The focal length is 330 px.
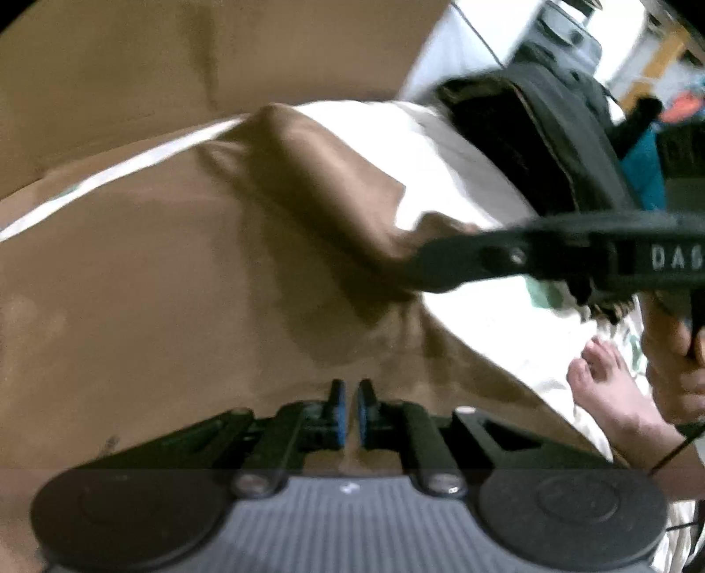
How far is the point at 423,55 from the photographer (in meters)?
0.32

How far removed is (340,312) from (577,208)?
250 millimetres

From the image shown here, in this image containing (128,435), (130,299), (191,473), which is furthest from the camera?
(130,299)

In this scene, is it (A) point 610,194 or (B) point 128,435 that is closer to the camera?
(B) point 128,435

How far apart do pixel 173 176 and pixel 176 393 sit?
17.4cm

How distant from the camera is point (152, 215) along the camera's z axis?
0.20 metres

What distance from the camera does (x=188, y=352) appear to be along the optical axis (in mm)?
170

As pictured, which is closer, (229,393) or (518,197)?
(229,393)

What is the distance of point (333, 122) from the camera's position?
0.988 ft

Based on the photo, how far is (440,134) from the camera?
0.33 metres

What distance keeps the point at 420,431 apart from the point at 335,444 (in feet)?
0.09

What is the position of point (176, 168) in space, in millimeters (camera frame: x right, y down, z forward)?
(-145, -112, 229)

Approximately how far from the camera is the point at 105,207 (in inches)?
7.72

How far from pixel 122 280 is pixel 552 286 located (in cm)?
35.8

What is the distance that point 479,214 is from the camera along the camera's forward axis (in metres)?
0.29

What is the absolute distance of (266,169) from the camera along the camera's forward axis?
0.752 feet

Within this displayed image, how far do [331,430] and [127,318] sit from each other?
0.15 m

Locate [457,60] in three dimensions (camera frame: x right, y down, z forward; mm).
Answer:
(146, -330, 336)

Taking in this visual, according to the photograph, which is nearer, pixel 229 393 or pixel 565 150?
pixel 229 393

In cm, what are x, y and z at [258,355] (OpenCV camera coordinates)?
(-5.2, 3.1, 17.9)

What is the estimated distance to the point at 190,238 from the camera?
0.20 metres

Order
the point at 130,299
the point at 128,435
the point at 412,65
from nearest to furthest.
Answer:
the point at 128,435 → the point at 130,299 → the point at 412,65

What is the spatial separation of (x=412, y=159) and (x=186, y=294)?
0.802ft
